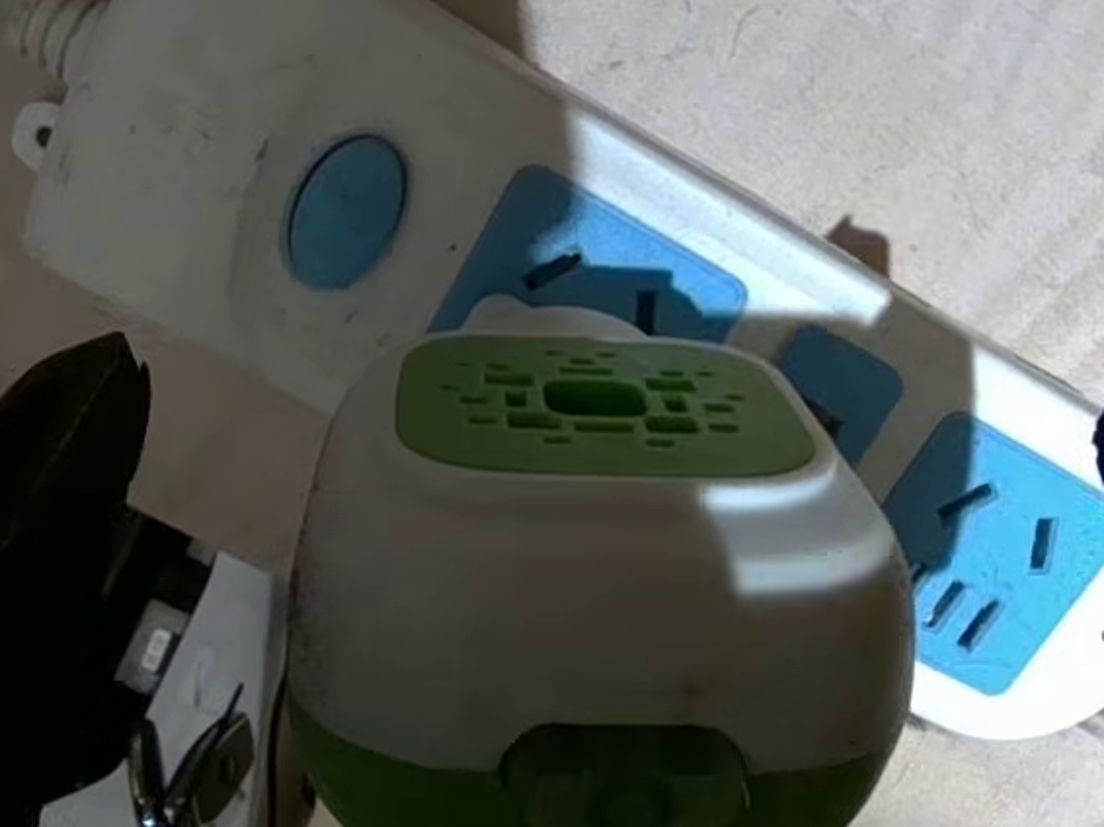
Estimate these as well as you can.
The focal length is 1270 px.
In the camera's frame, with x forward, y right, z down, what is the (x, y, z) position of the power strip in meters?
0.158, -0.042, -0.041

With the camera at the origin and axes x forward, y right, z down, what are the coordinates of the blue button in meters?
0.161, -0.022, -0.029

